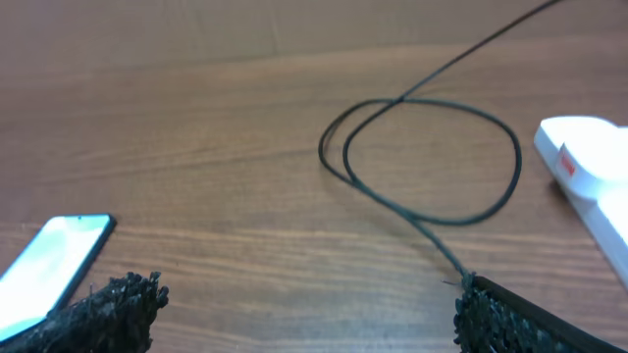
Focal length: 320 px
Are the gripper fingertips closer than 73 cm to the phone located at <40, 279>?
Yes.

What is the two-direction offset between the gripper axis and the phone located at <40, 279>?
Left by 23.7 cm, then down by 12.6 cm.

